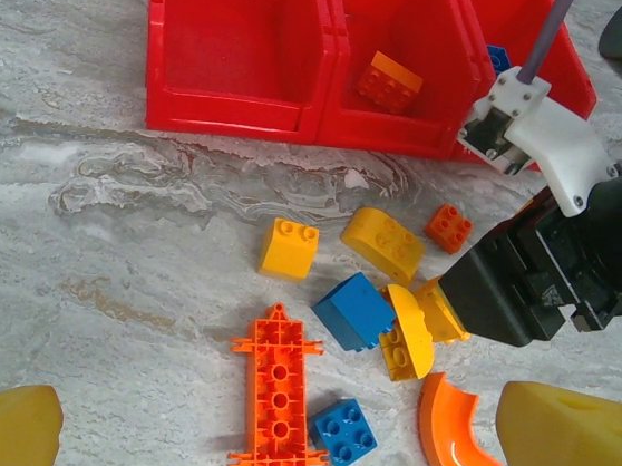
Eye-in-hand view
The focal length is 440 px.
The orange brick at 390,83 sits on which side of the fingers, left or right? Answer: right
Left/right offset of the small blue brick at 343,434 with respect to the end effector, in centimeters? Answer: right: 4.2 cm
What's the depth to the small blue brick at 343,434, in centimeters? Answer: 26.5 cm
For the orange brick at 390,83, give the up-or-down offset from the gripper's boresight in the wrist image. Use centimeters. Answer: up: 3.7 cm
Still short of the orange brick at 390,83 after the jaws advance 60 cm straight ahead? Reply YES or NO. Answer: NO
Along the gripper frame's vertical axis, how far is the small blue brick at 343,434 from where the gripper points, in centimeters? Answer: down: 14.6 cm
